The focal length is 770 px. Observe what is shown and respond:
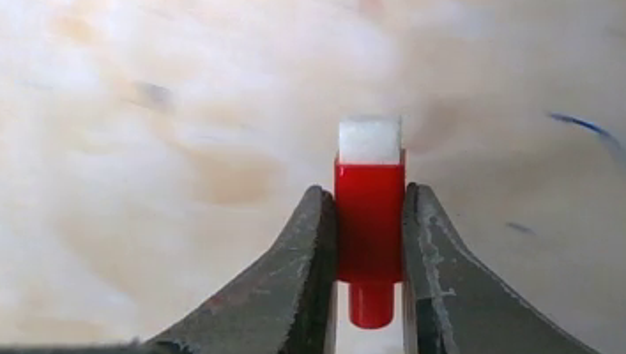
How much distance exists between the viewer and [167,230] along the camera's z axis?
0.646 feet

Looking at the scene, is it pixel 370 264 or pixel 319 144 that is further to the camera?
pixel 319 144

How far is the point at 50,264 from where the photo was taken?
207mm

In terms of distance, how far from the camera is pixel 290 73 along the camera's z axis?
0.179 m

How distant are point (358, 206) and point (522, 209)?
56 millimetres

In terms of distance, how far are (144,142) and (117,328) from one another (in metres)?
0.050

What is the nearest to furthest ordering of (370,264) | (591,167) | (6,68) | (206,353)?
1. (206,353)
2. (370,264)
3. (591,167)
4. (6,68)

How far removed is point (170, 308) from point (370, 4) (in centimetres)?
9.2

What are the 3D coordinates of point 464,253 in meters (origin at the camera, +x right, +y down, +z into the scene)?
(0.021, 0.011, 0.108)

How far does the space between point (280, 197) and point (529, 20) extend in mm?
72

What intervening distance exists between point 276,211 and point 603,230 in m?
0.077

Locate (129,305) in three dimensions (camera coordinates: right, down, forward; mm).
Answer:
(-46, 32, 205)

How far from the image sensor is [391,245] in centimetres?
13.6

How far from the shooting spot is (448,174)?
0.579 feet

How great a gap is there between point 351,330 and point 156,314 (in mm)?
50

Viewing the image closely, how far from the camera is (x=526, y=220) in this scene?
17.5 centimetres

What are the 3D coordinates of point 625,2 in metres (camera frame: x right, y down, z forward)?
(0.068, -0.038, 0.157)

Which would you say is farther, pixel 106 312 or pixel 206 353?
pixel 106 312

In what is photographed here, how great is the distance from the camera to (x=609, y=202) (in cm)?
16.9

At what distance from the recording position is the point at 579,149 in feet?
0.551

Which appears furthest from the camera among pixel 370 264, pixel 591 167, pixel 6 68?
pixel 6 68

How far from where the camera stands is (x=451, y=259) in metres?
0.106

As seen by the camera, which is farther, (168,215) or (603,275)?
(168,215)
